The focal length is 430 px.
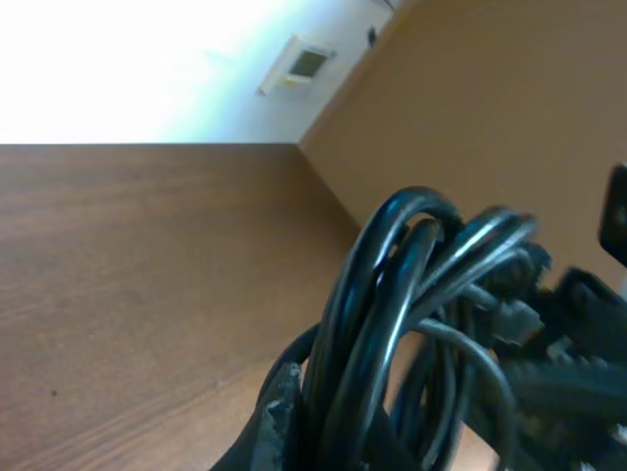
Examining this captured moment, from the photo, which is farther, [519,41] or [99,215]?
[519,41]

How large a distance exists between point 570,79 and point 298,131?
0.57m

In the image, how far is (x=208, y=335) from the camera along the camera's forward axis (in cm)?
56.9

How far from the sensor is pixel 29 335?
1.458 feet

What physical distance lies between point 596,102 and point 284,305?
2.045 ft

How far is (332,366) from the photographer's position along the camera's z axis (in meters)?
0.08

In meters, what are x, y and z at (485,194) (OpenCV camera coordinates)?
(0.341, -0.081, 0.827)

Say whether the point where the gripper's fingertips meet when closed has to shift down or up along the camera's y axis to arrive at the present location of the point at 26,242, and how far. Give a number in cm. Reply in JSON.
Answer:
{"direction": "up", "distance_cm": 2.5}

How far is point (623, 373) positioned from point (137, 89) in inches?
26.08

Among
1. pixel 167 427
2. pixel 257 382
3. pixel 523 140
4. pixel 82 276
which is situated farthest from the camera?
pixel 523 140

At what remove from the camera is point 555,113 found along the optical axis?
2.398 feet

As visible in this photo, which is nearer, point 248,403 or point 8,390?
point 8,390

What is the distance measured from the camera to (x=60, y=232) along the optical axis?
1.765 ft

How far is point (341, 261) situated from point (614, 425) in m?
0.71

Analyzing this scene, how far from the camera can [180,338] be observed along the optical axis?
0.54 metres

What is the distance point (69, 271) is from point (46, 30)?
0.901 ft

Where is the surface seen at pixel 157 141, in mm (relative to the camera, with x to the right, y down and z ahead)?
(-271, -162, 747)

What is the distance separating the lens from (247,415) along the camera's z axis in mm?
529

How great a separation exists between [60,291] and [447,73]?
756mm

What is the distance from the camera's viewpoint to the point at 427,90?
860 millimetres

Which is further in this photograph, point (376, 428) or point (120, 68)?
point (120, 68)

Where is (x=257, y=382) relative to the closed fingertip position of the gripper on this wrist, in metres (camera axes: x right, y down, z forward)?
(-0.076, 0.162, 0.473)

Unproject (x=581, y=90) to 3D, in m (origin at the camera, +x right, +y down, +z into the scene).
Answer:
(0.459, -0.247, 0.703)

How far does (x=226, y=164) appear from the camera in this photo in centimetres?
83.5

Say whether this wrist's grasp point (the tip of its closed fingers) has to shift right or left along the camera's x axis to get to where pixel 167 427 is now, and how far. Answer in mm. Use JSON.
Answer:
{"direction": "left", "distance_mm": 161}

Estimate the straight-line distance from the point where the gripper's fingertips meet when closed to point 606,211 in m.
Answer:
0.17

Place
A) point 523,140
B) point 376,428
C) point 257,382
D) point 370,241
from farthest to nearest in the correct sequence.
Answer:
1. point 523,140
2. point 257,382
3. point 370,241
4. point 376,428
